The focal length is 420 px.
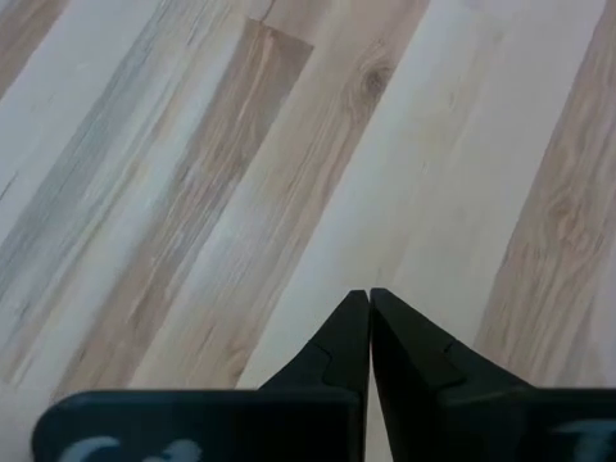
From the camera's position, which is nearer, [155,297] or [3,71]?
[155,297]

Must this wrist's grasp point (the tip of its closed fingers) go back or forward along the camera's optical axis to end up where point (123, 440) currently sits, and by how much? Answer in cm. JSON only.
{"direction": "back", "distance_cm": 7.2}

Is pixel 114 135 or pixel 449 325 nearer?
pixel 449 325

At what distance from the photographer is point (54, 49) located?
0.739 ft

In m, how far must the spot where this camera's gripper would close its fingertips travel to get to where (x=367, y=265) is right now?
0.088

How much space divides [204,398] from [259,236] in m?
0.166

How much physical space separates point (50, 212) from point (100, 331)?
0.064m

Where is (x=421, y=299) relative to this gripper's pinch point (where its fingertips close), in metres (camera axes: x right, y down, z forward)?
(0.037, 0.012, 0.083)

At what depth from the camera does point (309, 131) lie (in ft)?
0.692

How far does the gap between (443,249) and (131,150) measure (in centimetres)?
16.1

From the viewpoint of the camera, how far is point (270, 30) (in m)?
0.223

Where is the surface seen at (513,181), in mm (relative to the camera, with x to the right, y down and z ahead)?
(103, -25, 201)

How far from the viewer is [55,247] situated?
20.3 centimetres

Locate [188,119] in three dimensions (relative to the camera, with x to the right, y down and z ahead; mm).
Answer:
(-61, -56, 214)

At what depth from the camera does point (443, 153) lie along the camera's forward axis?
0.206m

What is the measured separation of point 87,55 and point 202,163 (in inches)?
3.44

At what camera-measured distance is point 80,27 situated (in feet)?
0.746

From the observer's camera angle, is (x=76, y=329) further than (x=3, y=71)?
No

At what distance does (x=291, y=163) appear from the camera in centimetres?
20.8

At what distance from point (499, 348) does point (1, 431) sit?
225 mm

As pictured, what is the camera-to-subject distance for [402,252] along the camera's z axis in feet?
0.644

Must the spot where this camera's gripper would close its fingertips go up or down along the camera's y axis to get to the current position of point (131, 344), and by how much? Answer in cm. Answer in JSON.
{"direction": "down", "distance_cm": 3.2}

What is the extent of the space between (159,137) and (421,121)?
0.133 meters

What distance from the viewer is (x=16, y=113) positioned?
0.218 m

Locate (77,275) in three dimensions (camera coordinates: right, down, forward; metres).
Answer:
(-0.108, 0.021, 0.200)
